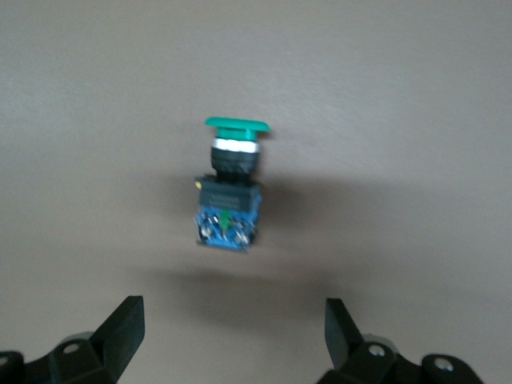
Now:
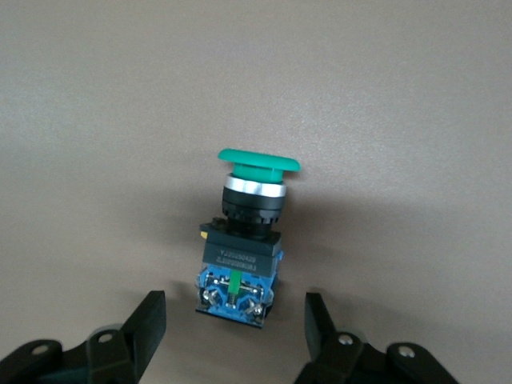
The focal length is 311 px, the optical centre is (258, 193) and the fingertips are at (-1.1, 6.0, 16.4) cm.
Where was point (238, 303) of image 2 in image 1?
[228, 235]
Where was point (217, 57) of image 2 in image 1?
[199, 42]
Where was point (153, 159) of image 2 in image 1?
[152, 131]
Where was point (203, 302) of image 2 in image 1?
[201, 236]
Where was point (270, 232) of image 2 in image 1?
[248, 180]
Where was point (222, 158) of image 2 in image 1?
[208, 124]
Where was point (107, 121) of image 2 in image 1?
[111, 101]
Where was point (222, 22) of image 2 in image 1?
[201, 13]
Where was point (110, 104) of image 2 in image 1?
[112, 87]
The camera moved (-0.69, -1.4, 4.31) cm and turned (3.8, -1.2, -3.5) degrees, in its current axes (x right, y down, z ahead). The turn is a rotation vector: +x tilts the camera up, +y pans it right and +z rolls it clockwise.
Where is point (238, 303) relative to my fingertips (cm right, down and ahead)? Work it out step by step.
Same point in image 1: (228, 235)
Lens distortion: small
Corrected for the turn = (228, 235) rotated by (-3.8, 1.2, 3.5) degrees = (231, 254)
Disparity in y = 254 - 303 = -49 px
Pixels from centre = 254 - 193 = 61 px
Depth = (focal length · move down - pixels from centre · move ahead) / disparity = (311 · (-1.4) - 61 · 4.31) / (-49) = (-435.4 - 262.91) / (-49) = -698.31 / (-49) = 14.3 cm
Right of the camera = (x - centre x) · depth / focal length = (238 - 258) · 14.3 / 311 = -0.9 cm
Down from the camera = (y - centre y) · depth / focal length = (303 - 193) · 14.3 / 311 = 5.1 cm
From the fingertips = (right, down, depth) - fingertips = (-0.9, 5.1, 14.3) - (-1.1, 6.0, 16.4) = (0.2, -0.9, -2.1) cm
Between the fingers? maybe
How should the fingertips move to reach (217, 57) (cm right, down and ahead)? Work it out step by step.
Same point in image 1: (199, 42)
Lens distortion: small
Corrected for the turn = (199, 42) rotated by (-3.8, 1.2, 3.5) degrees = (216, 64)
Disparity in y = 64 - 57 = 7 px, too small to triangulate
Depth by eye ≈ 16.5 cm
Right of the camera = (x - centre x) · depth / focal length = (217 - 258) · 16.5 / 311 = -2.2 cm
Down from the camera = (y - centre y) · depth / focal length = (57 - 193) · 16.5 / 311 = -7.2 cm
From the fingertips = (right, down, depth) - fingertips = (-2.2, -7.2, 16.5) - (-1.1, 6.0, 16.4) = (-1.1, -13.2, 0.1) cm
Between the fingers? no
